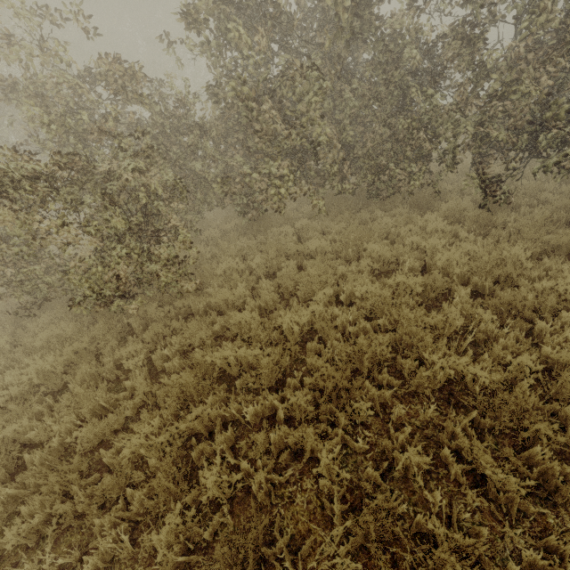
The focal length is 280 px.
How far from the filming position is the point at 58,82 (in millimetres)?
4859

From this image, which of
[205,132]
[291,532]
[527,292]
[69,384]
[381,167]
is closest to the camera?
[291,532]

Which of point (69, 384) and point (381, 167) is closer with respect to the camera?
point (69, 384)

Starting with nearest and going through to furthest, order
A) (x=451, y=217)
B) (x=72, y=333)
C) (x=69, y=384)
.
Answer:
(x=69, y=384) < (x=72, y=333) < (x=451, y=217)

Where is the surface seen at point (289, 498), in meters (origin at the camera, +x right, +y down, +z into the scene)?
(0.05, 2.53, 3.38)

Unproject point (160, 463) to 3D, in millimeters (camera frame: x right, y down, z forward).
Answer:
(-1605, 2307, 3682)

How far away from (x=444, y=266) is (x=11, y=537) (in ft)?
25.1

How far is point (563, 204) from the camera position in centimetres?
690

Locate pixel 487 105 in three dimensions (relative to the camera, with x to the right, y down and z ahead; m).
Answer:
(4.40, -3.90, 6.20)

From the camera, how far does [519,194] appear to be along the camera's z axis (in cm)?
776

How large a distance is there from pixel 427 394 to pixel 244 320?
11.0 feet

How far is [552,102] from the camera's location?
5.14 meters

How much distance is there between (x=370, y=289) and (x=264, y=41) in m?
5.24

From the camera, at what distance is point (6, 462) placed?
161 inches

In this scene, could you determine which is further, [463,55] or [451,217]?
[451,217]

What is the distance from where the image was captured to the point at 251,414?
4.07 metres

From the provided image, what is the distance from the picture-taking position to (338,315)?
5469mm

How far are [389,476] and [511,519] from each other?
3.88ft

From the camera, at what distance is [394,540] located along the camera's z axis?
294 cm

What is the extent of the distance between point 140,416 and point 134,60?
95.0 feet

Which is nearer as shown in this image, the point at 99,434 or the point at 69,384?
the point at 99,434

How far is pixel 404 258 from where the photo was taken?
669 cm

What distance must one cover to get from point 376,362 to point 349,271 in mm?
2536
